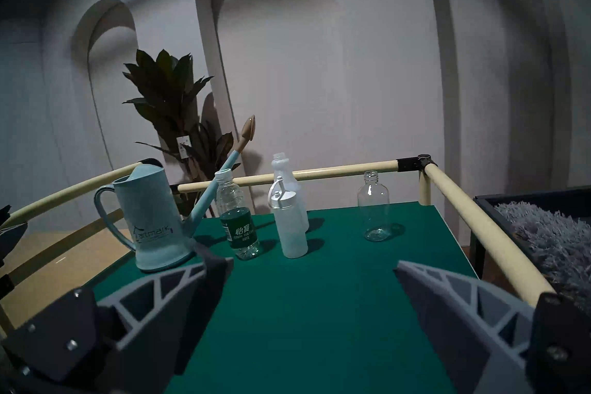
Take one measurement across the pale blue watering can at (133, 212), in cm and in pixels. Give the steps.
Real size ≈ 23.1 cm
Edge pixels: (94, 202), (195, 230)
Size in the image = √((195 - 94)² + (230 - 202)²) = 105 px
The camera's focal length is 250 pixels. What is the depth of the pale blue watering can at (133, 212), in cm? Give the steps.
Depth = focal length · real size / size in the image = 250 · 23.1 / 105 = 55.0 cm
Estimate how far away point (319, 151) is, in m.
1.678
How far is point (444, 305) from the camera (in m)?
0.076
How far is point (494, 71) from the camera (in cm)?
135.1
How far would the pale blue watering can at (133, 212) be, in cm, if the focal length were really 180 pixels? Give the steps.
Depth = focal length · real size / size in the image = 180 · 23.1 / 105 = 39.6 cm
